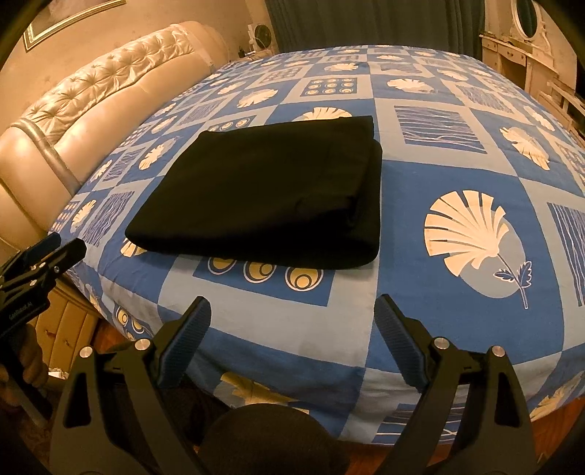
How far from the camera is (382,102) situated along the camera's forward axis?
38.1 cm

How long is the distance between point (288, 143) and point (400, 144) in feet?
0.559

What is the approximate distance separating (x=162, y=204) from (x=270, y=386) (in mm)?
243

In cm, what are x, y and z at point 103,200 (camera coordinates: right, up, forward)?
(-53.5, 10.1, 46.1)

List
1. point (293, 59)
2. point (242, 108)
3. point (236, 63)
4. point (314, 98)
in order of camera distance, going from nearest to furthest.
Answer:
point (314, 98), point (242, 108), point (293, 59), point (236, 63)

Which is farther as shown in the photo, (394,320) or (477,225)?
(477,225)

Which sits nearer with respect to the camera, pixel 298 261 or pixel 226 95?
pixel 298 261

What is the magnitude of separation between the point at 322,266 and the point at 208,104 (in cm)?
79.3

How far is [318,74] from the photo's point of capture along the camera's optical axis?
604 millimetres

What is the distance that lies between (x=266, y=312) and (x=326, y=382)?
3.10 inches

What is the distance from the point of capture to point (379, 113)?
1.148 feet

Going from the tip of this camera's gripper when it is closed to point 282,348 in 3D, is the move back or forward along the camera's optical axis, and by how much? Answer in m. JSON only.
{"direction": "forward", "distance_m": 0.035}

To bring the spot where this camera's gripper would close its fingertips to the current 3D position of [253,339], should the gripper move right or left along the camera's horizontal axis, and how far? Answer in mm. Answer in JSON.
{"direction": "left", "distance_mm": 34}

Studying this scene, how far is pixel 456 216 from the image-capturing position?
0.192m

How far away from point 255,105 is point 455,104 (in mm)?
504

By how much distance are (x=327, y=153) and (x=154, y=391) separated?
22.2cm

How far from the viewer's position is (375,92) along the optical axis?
42.4 cm

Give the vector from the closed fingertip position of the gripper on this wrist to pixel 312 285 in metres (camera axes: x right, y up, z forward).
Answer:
(0.016, -0.006, 0.062)

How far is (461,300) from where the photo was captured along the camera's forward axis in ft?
0.479

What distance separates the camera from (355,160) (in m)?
0.196

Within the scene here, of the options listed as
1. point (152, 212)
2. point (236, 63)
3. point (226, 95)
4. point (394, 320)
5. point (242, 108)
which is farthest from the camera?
point (236, 63)

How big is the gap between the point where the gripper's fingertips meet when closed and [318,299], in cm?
5.9

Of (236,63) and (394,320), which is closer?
(394,320)

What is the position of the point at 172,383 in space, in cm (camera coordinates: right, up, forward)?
(-4.5, -5.5, 6.1)

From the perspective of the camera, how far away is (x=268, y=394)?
195 millimetres

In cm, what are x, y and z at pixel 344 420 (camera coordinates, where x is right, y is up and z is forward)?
(5.3, -18.9, 16.8)

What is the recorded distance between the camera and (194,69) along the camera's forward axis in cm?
109.5
